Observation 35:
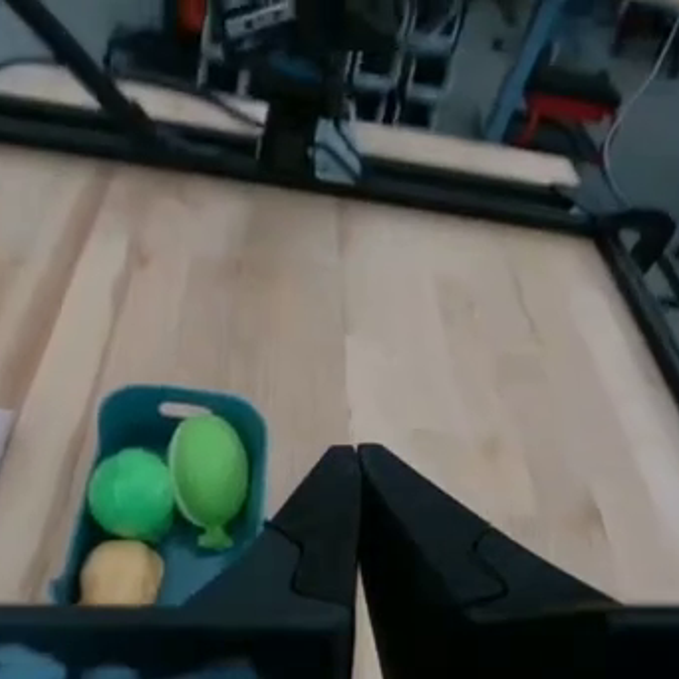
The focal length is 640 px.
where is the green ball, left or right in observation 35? left
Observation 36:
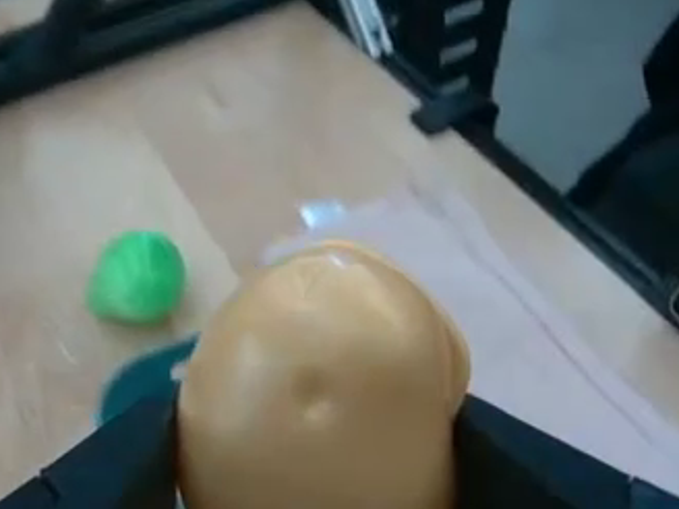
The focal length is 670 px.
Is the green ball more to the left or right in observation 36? left
